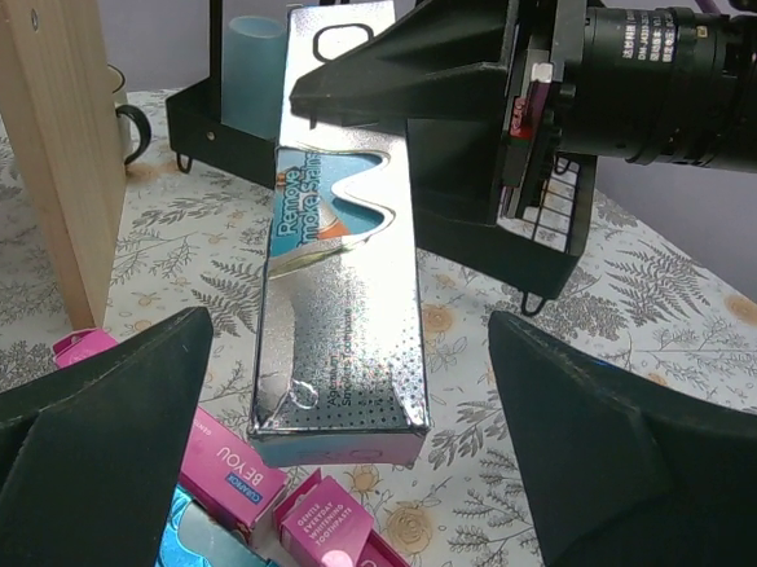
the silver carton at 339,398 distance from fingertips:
2.7 cm
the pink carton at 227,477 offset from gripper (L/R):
Left by 6.5 cm
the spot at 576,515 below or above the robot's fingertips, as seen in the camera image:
Below
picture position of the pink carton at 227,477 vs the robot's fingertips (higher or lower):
Lower
